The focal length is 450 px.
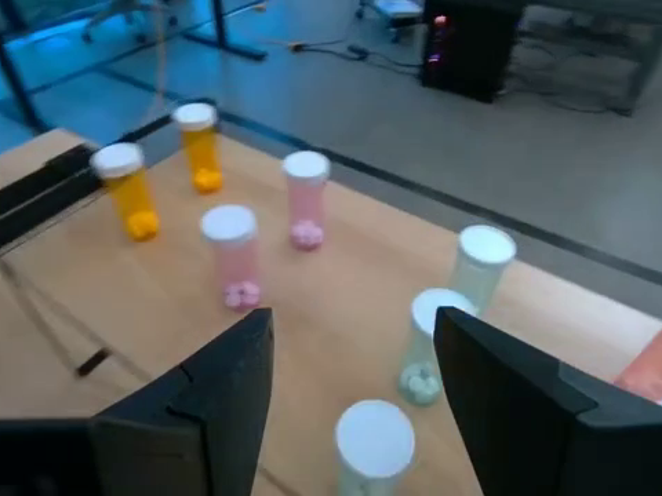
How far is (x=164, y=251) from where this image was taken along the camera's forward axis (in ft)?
0.950

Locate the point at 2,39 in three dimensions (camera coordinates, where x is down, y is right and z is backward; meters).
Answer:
(-0.944, -1.488, -1.959)

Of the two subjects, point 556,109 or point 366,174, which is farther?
point 556,109

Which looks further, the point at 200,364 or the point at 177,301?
the point at 177,301

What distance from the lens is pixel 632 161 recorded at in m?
2.172

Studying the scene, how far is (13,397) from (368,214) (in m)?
0.334

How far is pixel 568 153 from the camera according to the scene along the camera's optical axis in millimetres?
2201

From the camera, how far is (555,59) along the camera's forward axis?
2877mm

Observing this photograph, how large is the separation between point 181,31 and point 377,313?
3.500 meters

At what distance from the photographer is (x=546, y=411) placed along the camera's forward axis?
0.210 feet

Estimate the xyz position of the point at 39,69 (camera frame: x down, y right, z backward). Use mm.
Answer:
(-1090, -1783, -2654)

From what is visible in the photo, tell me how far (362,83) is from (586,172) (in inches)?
51.91

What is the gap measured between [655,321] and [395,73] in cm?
276.1

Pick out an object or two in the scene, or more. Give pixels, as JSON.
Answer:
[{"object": "teal bottles", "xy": [425, 346]}]

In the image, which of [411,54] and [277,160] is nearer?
[277,160]

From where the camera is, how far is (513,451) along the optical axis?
0.073 metres

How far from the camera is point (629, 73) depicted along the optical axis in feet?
9.111

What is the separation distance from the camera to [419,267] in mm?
285
